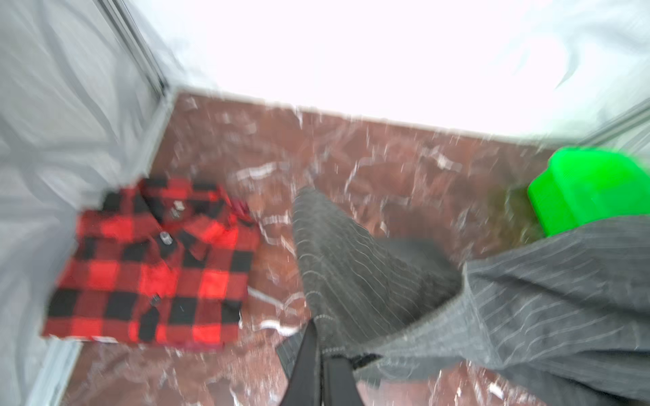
### Please work out how wide the plaid shirt at (154, 281) is. In millimetres, please.
261 mm

### For the log: distance between the green plastic basket at (592, 185) and the plaid shirt at (154, 281)? In millimetres, please.
1018 mm

